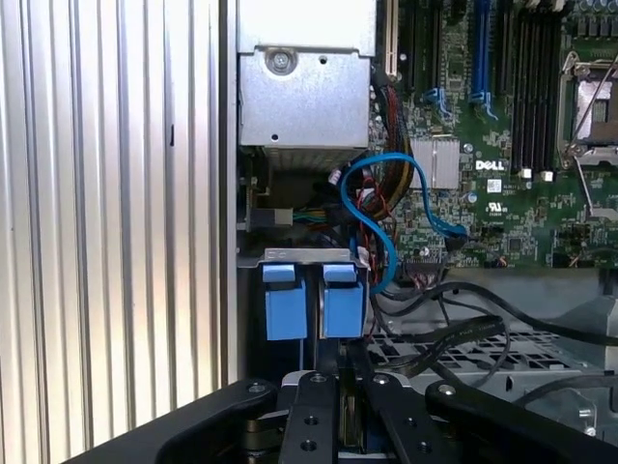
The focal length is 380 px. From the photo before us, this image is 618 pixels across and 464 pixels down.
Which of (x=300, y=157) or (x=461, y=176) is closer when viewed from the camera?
(x=300, y=157)

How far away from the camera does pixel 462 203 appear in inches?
13.37

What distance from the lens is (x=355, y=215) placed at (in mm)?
235

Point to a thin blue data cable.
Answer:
(389, 250)

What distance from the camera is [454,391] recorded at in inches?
3.78

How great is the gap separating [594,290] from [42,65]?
1.785ft

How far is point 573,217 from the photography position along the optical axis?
351 mm

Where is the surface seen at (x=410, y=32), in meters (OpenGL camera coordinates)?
(0.087, 0.173, -0.320)

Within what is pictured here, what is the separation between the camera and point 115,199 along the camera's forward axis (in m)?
0.336

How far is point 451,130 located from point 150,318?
316mm

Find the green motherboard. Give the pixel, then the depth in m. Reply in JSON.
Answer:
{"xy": [502, 127], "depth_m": 0.336}

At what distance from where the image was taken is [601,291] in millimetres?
368

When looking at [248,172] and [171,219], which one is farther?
[171,219]

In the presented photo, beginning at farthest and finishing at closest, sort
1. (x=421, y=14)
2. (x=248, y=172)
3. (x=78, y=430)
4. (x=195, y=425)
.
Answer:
(x=78, y=430)
(x=421, y=14)
(x=248, y=172)
(x=195, y=425)

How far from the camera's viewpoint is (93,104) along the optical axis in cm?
32.9

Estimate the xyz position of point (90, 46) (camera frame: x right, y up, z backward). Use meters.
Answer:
(-0.188, 0.164, -0.325)

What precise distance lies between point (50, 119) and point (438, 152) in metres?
0.334

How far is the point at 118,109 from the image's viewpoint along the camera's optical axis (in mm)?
331

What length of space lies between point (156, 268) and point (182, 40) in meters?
0.203
